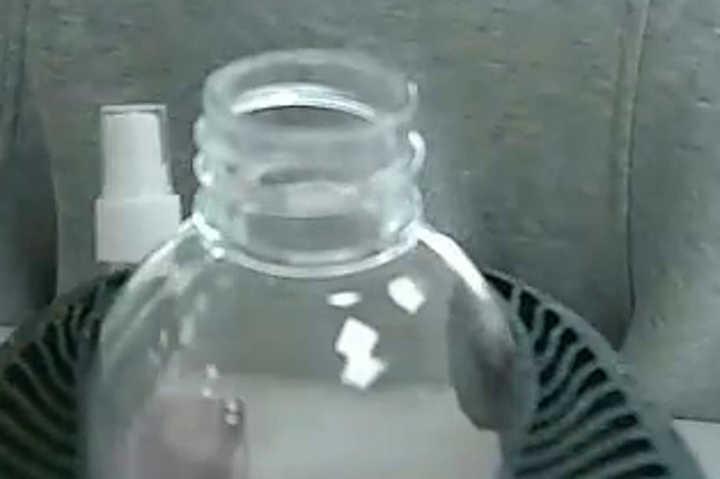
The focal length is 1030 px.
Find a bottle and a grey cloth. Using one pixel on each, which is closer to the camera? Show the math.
Bottle: pixel (299, 397), depth ≈ 10.1 cm
Grey cloth: pixel (716, 138), depth ≈ 39.7 cm
Comparison: 10.1 < 39.7
Answer: bottle
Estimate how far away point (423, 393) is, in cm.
10.4
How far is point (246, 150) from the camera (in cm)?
10.2
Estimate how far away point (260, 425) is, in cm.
10.1
